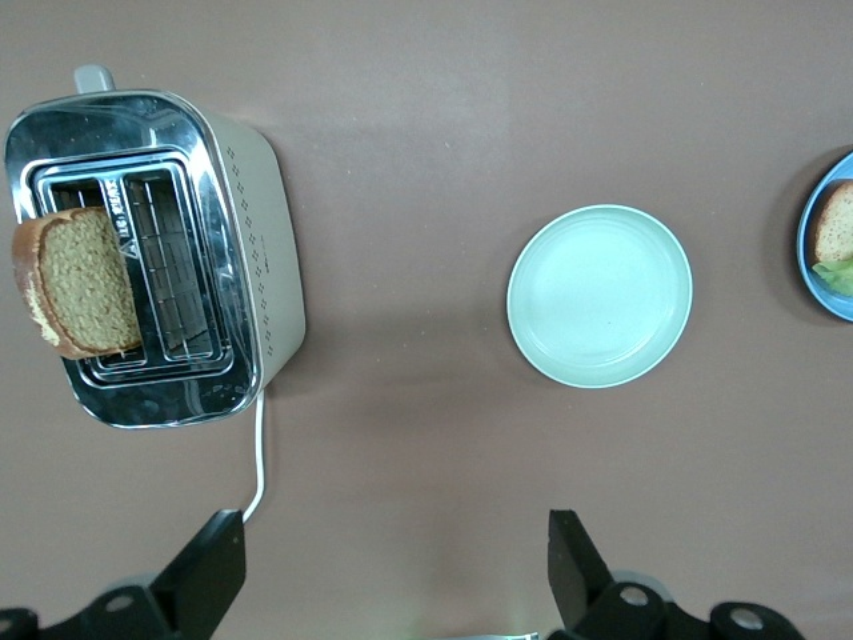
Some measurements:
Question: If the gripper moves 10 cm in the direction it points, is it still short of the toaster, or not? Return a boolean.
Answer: True

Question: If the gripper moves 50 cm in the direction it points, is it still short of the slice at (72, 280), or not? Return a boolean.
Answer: False

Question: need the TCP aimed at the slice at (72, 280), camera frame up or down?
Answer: Up

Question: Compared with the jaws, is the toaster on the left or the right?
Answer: Left

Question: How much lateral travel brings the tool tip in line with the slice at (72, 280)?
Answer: Left: 23.6 cm

